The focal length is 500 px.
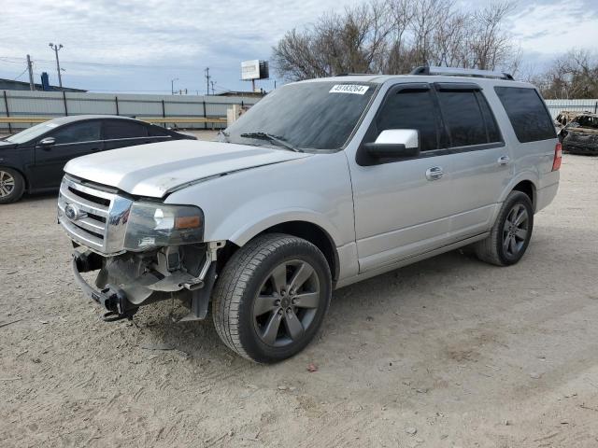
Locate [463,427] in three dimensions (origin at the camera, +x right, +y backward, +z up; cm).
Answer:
(89, -267, -110)

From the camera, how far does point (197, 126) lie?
116ft

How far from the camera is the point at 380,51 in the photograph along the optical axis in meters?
31.4

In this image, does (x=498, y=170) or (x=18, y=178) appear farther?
(x=18, y=178)

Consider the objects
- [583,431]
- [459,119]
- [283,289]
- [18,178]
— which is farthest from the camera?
[18,178]

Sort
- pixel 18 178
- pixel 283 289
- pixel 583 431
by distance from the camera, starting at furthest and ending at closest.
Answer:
pixel 18 178, pixel 283 289, pixel 583 431

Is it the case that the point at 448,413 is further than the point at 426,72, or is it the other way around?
the point at 426,72

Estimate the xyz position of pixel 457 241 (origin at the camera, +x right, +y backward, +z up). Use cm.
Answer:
(147, -461, -16)

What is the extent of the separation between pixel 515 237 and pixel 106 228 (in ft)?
14.0

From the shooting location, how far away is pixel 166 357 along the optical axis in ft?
11.2

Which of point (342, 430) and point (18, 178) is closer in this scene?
point (342, 430)

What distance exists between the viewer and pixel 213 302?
10.00 feet

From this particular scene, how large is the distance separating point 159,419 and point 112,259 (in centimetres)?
103

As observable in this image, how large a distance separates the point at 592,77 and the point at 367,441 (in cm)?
5183

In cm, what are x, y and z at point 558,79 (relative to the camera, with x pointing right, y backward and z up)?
(2451, -4697, 1365)

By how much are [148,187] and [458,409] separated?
7.17ft

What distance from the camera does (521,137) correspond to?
5109mm

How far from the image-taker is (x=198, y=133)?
30250 millimetres

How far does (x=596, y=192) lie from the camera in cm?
1020

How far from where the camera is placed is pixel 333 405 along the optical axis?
287cm

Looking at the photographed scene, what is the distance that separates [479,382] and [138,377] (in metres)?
2.14

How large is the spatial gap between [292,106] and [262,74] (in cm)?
5207

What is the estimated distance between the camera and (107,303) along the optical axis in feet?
9.67
